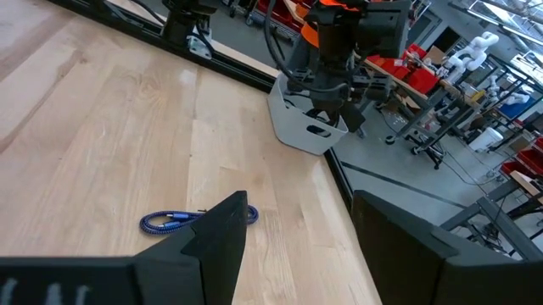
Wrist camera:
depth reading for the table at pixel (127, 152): 0.35 m.
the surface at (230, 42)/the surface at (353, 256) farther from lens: The surface at (230, 42).
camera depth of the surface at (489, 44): 2.84 m.
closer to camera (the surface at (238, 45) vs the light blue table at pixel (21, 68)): No light blue table in this image.
